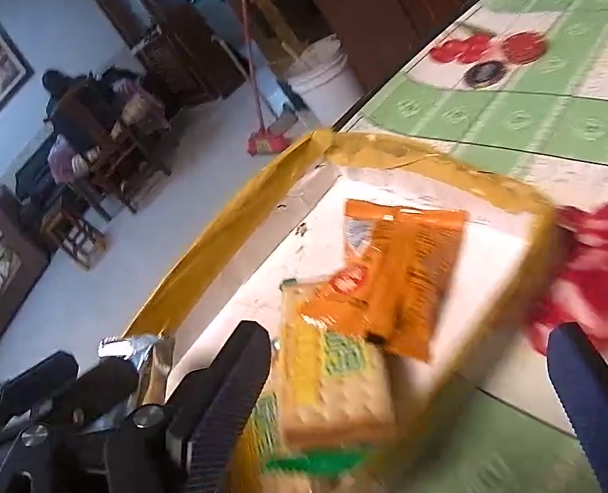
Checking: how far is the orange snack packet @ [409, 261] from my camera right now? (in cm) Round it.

20

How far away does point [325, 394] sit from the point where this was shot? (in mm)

173

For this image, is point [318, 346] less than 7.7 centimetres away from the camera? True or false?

false

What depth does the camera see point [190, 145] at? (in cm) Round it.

333

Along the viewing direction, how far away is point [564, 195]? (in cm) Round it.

19

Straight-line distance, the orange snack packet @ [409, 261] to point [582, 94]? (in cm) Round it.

17

